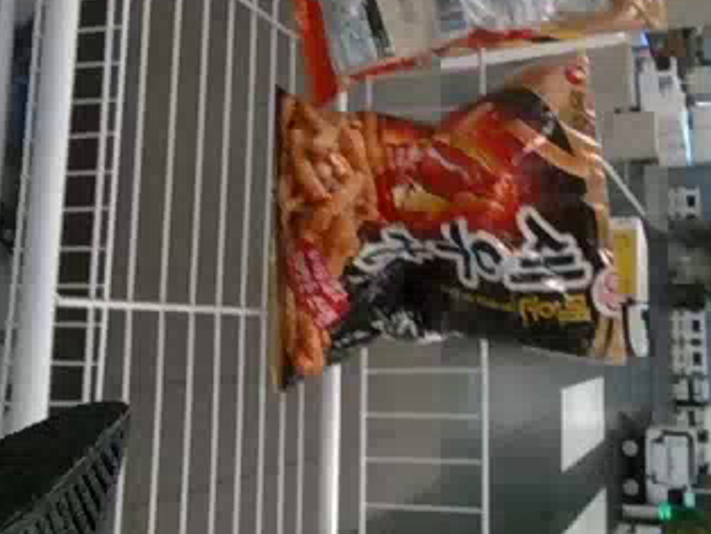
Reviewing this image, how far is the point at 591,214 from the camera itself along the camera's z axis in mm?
455

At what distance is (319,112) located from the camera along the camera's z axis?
508 millimetres

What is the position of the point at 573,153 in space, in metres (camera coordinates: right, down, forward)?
(0.115, -0.060, 0.459)

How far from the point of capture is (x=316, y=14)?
51.1 centimetres

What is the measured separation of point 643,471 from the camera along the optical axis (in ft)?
25.179

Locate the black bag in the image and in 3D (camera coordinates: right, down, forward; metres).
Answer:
[446, 219], at (0.048, -0.025, 0.470)

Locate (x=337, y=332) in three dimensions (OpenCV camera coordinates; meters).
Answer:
(-0.008, 0.034, 0.487)

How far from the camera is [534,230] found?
455 millimetres

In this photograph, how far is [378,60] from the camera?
1.647 feet

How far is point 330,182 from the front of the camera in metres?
0.491

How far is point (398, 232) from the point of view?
47.8cm
